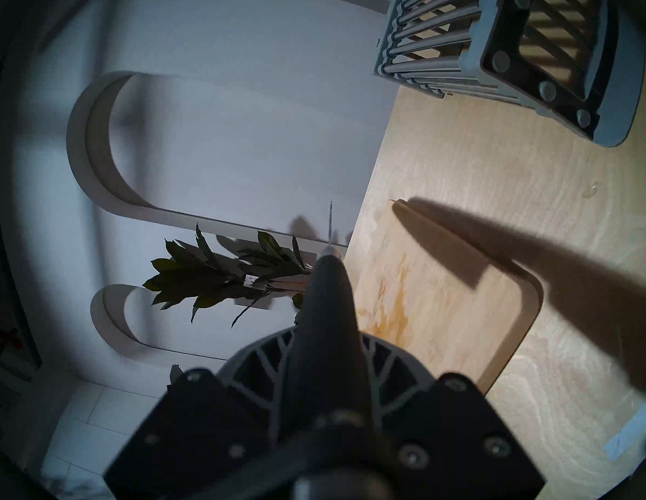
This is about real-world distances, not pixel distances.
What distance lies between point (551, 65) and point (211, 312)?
7.230 feet

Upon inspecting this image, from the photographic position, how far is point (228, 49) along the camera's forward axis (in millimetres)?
1113

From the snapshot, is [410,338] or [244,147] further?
[244,147]

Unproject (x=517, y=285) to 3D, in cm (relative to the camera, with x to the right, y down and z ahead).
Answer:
(11.3, 2.1, 14.2)

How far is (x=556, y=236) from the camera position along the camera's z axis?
5.40 inches

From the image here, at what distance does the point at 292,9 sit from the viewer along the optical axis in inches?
41.33

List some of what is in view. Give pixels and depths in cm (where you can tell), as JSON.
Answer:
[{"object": "board", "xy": [451, 306], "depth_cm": 19.5}, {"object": "knife handle", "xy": [329, 306]}]

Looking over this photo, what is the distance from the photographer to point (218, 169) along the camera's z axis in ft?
5.044

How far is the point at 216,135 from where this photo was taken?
1450 mm

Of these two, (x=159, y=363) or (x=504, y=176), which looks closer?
(x=504, y=176)

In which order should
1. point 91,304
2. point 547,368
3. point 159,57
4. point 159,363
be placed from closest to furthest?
point 547,368, point 159,57, point 91,304, point 159,363

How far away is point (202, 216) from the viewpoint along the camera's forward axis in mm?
1667

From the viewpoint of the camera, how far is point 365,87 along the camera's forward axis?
1.232 metres

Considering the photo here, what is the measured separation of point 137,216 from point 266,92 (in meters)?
1.025

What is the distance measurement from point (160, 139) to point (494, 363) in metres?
1.800

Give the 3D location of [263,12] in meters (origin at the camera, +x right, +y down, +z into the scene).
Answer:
(-0.271, -1.085, 1.047)

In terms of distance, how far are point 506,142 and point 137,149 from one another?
1839 millimetres

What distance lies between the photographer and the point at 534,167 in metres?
0.159
